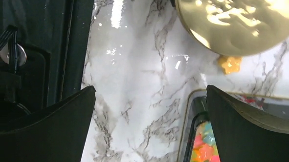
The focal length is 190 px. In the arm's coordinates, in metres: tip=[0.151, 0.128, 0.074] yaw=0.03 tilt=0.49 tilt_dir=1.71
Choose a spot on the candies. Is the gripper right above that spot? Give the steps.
Candies: at (203, 161)
Going straight down, the gripper lands at: (155, 60)
Offset right in the image ≈ 0.062 m
Offset up in the image ≈ -0.137 m
Image right, in the arm's axes = (cos(yaw), sin(yaw)) = (cos(0.03), sin(0.03)) = (1.000, 0.030)
Image up, in the arm's axes = (-sin(yaw), cos(yaw)) = (-0.030, 1.000)
Move = offset right · image right + offset up · image up = 0.062 · (1.000, 0.030) + (-0.137) · (-0.030, 1.000) = (0.066, -0.135) m
New position = tip + move = (0.151, 0.128) + (0.066, -0.135) = (0.217, -0.007) m
Distance to move = √(0.066² + (-0.135)²) = 0.150 m
Lined up (within 0.02 m)? 0.150 ≥ 0.02, so no
